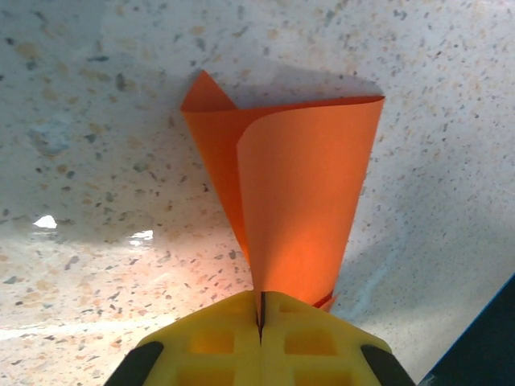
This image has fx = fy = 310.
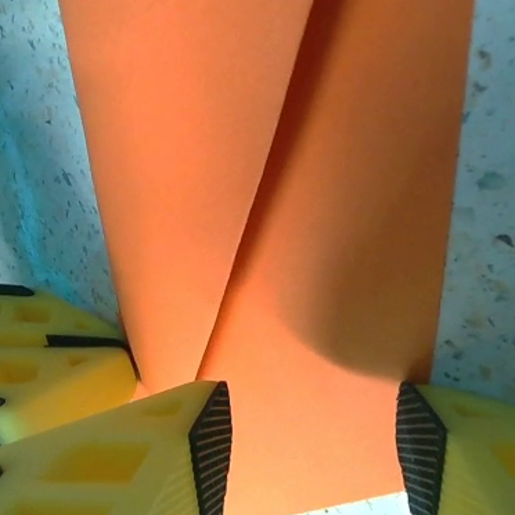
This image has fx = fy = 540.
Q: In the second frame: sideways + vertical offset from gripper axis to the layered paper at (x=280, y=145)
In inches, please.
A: Left: 0.3 inches, then up: 1.6 inches.
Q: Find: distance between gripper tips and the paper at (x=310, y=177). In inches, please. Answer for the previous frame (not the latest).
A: 1.8 inches.
